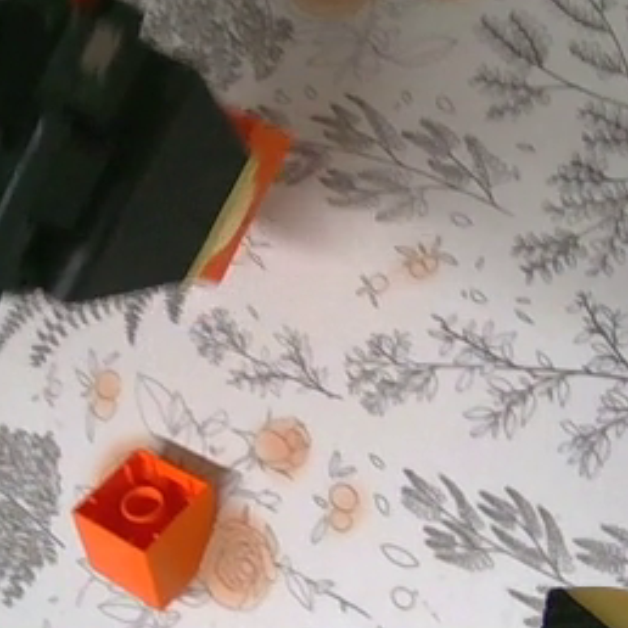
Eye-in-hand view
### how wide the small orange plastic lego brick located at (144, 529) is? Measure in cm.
Close to 3.9 cm.

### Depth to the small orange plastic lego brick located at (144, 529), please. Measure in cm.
That's 28.6 cm.

